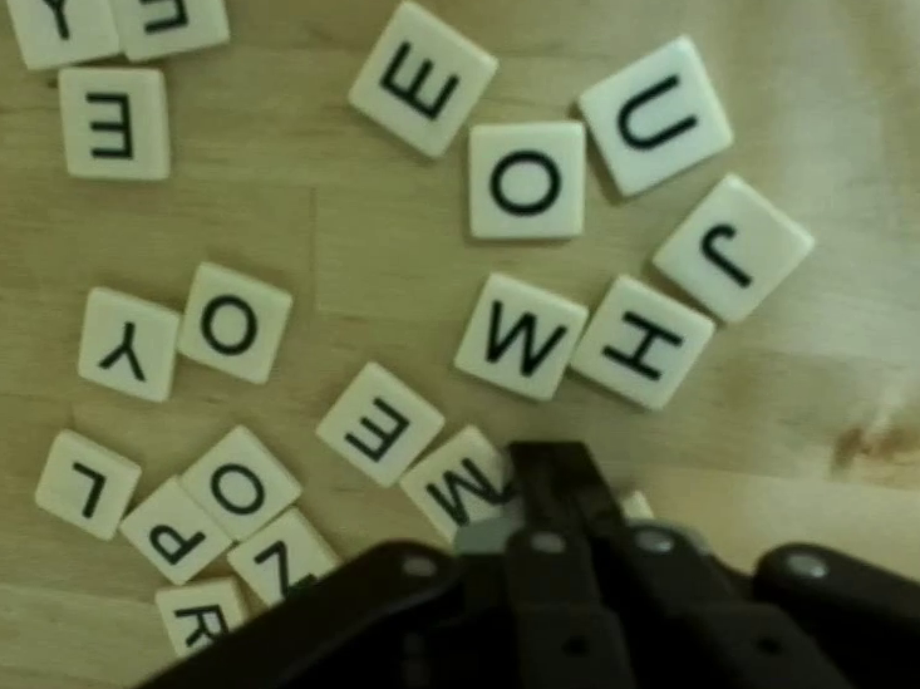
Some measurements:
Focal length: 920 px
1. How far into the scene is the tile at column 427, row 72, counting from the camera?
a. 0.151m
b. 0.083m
a. 0.151m
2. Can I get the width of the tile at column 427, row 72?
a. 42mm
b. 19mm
b. 19mm
